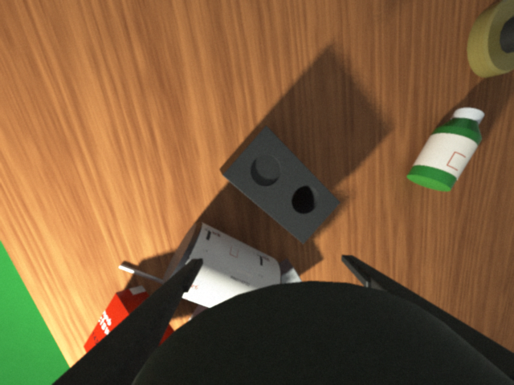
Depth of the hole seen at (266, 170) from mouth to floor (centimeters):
0.4 centimetres
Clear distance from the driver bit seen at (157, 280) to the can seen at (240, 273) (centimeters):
3.2 centimetres
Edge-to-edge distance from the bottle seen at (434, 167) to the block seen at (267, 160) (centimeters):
13.5 centimetres
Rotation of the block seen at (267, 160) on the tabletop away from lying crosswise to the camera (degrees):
43°
